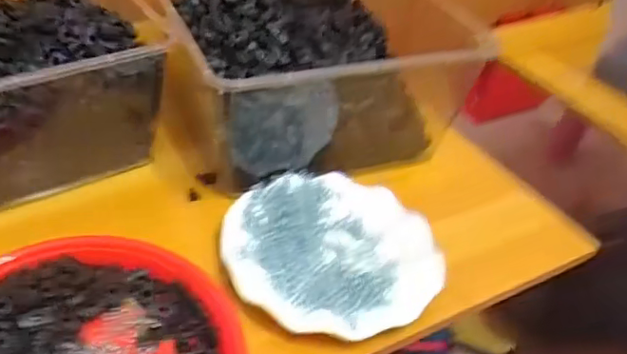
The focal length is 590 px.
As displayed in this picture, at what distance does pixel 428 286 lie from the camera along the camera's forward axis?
0.500 meters

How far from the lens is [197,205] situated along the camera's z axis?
0.580 meters

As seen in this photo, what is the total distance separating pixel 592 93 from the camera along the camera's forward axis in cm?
90.9

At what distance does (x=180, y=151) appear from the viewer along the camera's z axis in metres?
0.590

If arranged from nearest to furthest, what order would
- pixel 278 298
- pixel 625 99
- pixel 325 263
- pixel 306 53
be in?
pixel 278 298
pixel 325 263
pixel 306 53
pixel 625 99

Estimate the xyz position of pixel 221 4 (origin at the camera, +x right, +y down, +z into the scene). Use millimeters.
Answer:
(-100, -186, 641)

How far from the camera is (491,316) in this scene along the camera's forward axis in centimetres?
107.6

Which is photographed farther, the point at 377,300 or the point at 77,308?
the point at 377,300

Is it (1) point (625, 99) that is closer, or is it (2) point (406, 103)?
(2) point (406, 103)

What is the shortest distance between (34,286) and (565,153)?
4.573 feet

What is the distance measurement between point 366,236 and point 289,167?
0.104 m

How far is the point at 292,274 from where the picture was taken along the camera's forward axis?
510 mm

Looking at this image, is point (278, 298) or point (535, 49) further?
point (535, 49)

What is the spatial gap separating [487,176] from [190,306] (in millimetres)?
375

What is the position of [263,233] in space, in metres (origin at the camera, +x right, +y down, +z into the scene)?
(-0.045, 0.051, 0.531)

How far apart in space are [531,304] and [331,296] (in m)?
0.642

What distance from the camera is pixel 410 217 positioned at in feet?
1.866

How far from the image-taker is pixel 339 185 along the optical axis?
0.588 m

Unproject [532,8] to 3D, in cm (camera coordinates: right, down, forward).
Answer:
(53.8, -41.7, 154.5)

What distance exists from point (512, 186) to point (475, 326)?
1.595 feet

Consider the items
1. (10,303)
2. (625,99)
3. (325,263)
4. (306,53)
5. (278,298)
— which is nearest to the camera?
(10,303)

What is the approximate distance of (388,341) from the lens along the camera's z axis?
18.53 inches

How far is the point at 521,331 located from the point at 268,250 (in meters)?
0.681
